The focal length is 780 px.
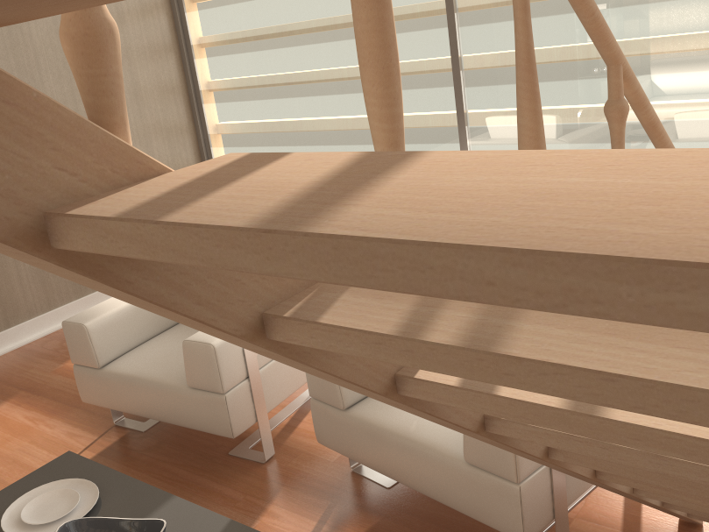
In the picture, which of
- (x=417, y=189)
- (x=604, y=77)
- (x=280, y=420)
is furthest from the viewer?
(x=604, y=77)

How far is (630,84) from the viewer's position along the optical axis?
5.57 feet

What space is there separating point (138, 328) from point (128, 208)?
2.93 m

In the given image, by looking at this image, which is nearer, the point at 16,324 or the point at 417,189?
the point at 417,189

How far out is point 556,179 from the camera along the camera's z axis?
1.54ft

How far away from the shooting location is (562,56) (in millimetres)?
3862

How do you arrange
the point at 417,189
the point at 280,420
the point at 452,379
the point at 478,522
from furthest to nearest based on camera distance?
the point at 280,420, the point at 478,522, the point at 452,379, the point at 417,189

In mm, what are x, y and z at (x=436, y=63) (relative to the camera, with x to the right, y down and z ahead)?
(453, -1127, 4316)

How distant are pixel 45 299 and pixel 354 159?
4625mm

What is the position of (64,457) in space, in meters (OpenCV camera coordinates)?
(-1.02, 0.67, 2.71)

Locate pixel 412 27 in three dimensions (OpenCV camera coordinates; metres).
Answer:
(0.32, -1.33, 4.33)

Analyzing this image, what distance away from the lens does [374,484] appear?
284cm

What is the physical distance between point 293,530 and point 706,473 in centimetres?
186

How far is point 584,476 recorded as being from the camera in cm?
159

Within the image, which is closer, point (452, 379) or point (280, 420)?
point (452, 379)

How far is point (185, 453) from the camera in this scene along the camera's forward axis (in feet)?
10.6

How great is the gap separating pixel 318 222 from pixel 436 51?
4.04 metres

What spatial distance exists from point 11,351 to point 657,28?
12.9ft

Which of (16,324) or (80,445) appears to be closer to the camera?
(80,445)

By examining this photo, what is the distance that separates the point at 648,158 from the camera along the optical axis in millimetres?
488

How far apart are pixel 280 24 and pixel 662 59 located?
236cm

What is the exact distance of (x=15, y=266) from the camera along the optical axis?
4.63m

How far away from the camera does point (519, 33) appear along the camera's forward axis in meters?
1.30
